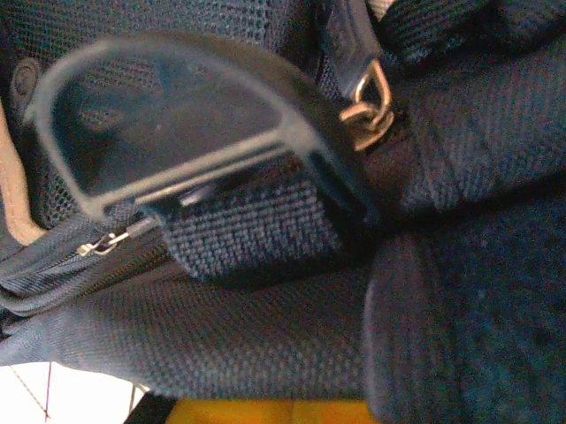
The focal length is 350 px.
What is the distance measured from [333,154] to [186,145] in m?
0.031

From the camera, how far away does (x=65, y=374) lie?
254mm

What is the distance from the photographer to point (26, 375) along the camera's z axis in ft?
0.969

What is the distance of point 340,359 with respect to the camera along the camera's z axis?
6.0cm

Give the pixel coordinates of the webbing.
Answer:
[252, 238]

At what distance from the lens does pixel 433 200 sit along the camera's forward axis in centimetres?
7.9

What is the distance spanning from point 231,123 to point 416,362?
54 millimetres

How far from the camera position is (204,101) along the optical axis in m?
0.072

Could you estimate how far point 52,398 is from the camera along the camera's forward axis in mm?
271

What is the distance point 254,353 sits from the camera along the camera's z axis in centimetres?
6.5

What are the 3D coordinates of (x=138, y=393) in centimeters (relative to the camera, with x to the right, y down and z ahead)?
(-8.5, 10.5, 20.4)

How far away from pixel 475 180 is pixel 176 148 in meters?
0.066

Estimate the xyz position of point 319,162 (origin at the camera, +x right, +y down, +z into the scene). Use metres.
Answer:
(0.007, -0.010, 0.068)

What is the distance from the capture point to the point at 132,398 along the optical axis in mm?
208
